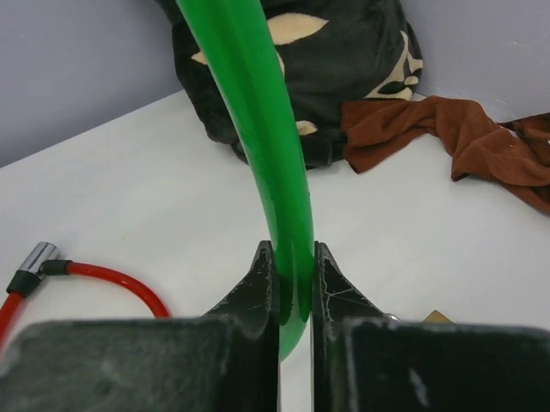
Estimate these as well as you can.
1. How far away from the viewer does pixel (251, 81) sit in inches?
In this image, the depth of pixel (251, 81) is roughly 2.9 inches.
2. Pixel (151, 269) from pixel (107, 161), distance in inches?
A string stretched from pixel (151, 269) to pixel (107, 161) would measure 9.3 inches.
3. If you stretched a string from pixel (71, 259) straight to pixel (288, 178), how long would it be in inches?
The Euclidean distance from pixel (71, 259) to pixel (288, 178) measures 16.9 inches.
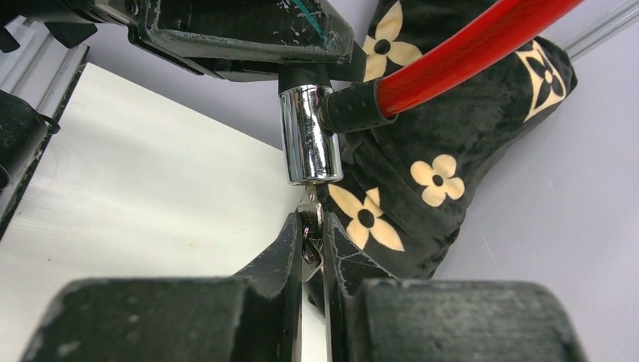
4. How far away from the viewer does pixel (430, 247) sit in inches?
In this image, the depth of pixel (430, 247) is roughly 24.3 inches.
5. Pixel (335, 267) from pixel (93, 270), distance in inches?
A string stretched from pixel (335, 267) to pixel (93, 270) would measure 16.1 inches.
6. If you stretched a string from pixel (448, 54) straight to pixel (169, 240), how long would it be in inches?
The Euclidean distance from pixel (448, 54) to pixel (169, 240) measures 18.3 inches.
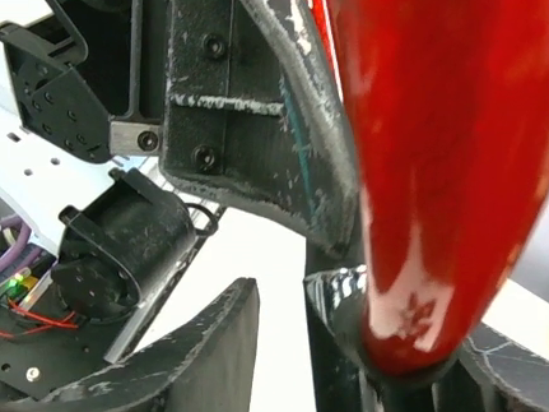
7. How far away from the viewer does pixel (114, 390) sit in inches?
In this image, the depth of pixel (114, 390) is roughly 3.0 inches.
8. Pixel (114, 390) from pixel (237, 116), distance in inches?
A string stretched from pixel (114, 390) to pixel (237, 116) would measure 3.4 inches.
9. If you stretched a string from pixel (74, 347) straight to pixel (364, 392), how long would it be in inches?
The Euclidean distance from pixel (74, 347) to pixel (364, 392) measures 16.0 inches.
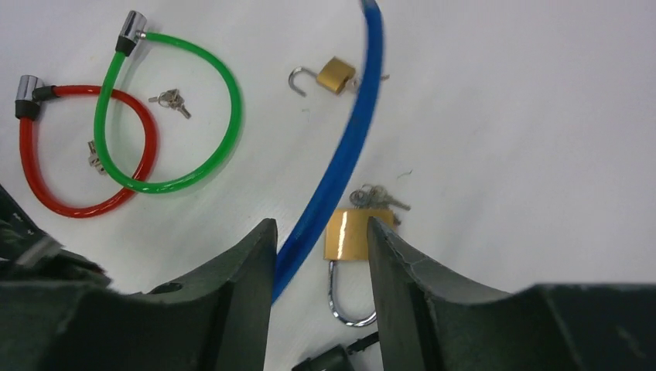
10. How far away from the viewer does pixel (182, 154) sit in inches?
In this image, the depth of pixel (182, 154) is roughly 15.7 inches.
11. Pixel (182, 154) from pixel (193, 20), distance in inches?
A string stretched from pixel (182, 154) to pixel (193, 20) would measure 7.9 inches.
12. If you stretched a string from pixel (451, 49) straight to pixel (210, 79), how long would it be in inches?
The Euclidean distance from pixel (451, 49) to pixel (210, 79) measures 11.6 inches.
